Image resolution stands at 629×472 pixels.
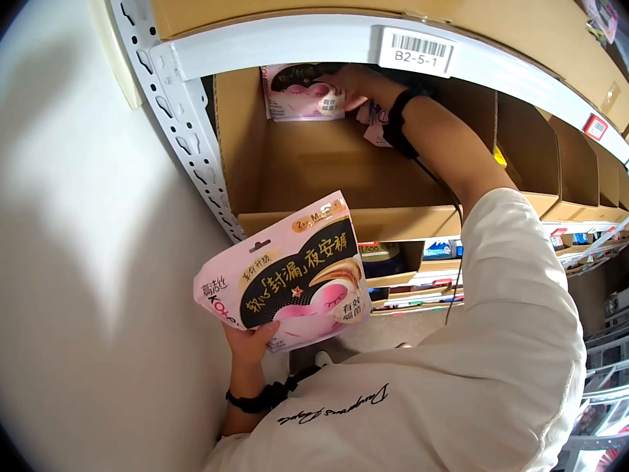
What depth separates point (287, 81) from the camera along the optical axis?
1.526 ft

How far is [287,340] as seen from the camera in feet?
1.080

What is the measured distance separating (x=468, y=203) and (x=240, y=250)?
0.272m

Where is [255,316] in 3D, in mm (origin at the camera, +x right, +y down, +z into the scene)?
(-73, 98, 279)

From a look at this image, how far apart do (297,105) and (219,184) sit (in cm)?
33.6

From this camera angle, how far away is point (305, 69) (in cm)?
44.0

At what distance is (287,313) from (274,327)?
34mm

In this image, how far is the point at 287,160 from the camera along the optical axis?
1.709ft

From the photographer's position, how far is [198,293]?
264mm

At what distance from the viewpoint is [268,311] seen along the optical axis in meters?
0.278

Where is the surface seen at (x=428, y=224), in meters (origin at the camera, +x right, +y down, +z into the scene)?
(0.186, -0.019, 0.363)

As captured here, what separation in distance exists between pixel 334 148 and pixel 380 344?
4.568 ft

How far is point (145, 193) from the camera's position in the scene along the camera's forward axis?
24.5cm

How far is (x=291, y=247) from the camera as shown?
27.0cm

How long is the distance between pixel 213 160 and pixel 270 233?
4.67 inches

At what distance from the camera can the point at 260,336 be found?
30.1cm

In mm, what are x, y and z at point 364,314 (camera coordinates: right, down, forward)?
(77, 121, 352)
